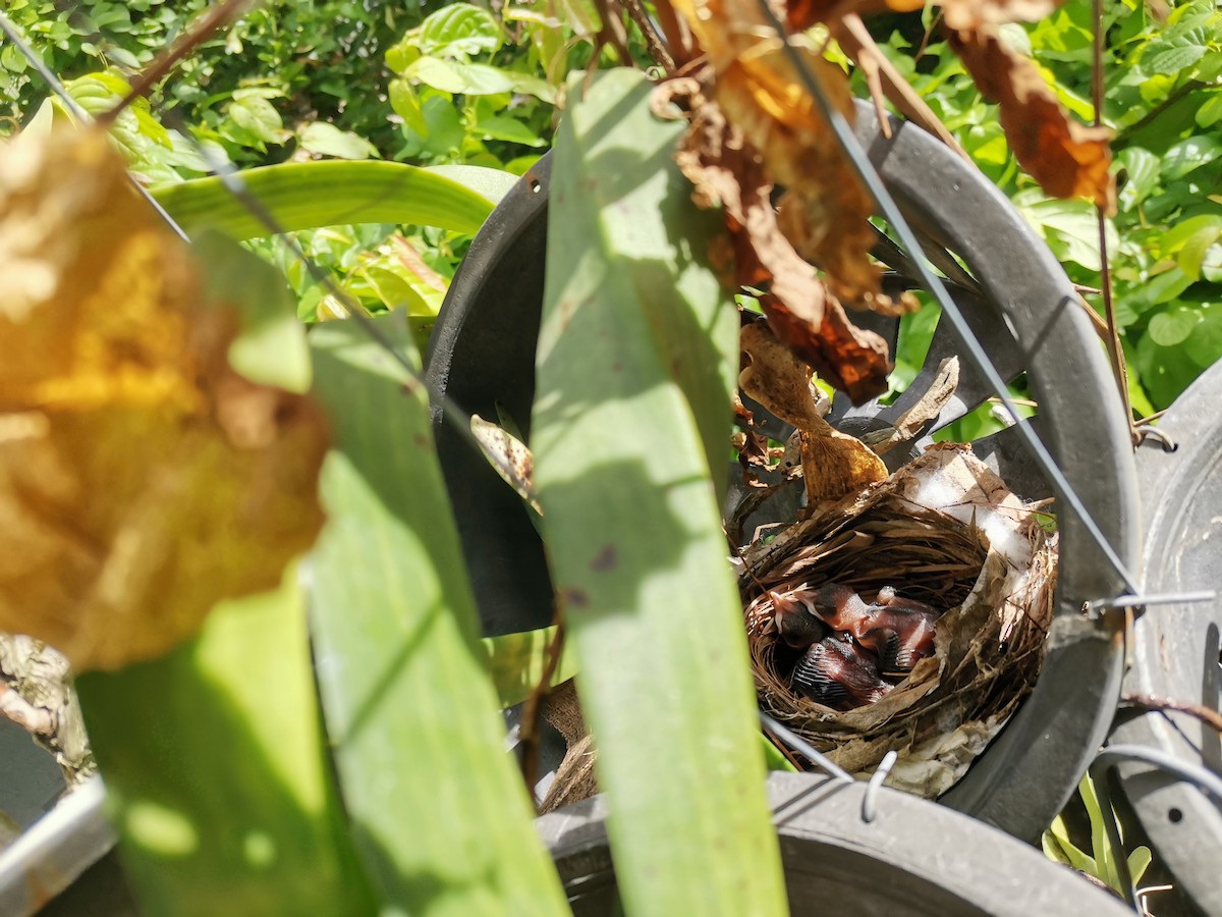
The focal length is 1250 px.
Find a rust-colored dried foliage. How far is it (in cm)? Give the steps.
Pixel: (776, 258)
Edges: (692, 97), (867, 397)
Size in the image = sqrt((867 - 692)**2 + (397 - 97)**2) = 347 px
True size ~ 8.4 cm
Distance = focal length * true size / size in the image = 1250 * 8.4 / 347 = 30.3 cm
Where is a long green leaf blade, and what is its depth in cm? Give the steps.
Pixel: (329, 197)
Edges: (158, 200), (493, 202)
Size in the image = sqrt((493 - 158)**2 + (202 - 200)**2) = 335 px
True size ~ 11.4 cm
Distance = focal length * true size / size in the image = 1250 * 11.4 / 335 = 42.5 cm
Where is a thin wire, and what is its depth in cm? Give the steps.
Pixel: (806, 748)
Edges: (759, 713), (853, 783)
Size in the image = sqrt((853 - 759)**2 + (783 - 713)**2) = 117 px
True size ~ 2.8 cm
Distance = focal length * true size / size in the image = 1250 * 2.8 / 117 = 29.9 cm
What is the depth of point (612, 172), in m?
0.296
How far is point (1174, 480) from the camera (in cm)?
36.3
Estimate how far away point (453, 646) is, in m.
0.245
